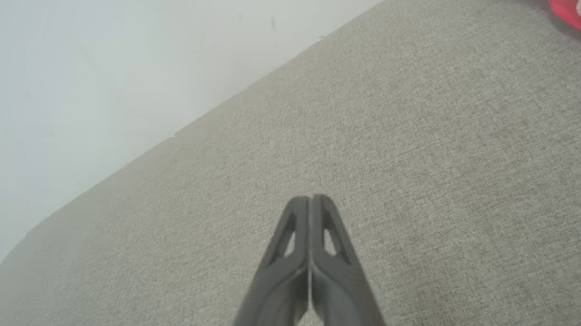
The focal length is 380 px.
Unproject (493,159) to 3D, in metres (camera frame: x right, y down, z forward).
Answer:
(0.100, -0.002, 0.180)

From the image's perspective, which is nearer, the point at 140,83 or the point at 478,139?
the point at 478,139

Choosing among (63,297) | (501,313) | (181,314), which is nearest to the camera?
(501,313)

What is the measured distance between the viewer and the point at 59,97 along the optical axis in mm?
661

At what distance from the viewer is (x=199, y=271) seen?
0.256 m

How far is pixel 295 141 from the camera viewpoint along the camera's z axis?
291 millimetres

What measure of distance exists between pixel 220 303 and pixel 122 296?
112 millimetres

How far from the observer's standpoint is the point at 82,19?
1.920ft

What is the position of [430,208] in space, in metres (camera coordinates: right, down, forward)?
(0.070, 0.023, 0.183)

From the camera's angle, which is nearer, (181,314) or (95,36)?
(181,314)

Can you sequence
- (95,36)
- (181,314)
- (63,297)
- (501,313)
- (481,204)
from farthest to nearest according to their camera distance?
(95,36) → (63,297) → (181,314) → (481,204) → (501,313)

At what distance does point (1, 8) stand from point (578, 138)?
706mm

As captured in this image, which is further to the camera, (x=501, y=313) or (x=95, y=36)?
(x=95, y=36)

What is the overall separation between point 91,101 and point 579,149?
687 millimetres

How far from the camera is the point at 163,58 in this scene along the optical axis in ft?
2.033

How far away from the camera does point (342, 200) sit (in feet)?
0.722

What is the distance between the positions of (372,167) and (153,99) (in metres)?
0.527

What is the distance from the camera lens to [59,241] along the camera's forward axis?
473mm

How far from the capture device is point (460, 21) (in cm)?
27.3

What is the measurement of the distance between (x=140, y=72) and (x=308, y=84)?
0.384 metres

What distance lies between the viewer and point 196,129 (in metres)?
0.454

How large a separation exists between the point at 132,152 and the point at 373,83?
1.856 feet

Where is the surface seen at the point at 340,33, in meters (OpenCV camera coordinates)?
(0.053, -0.133, 0.405)
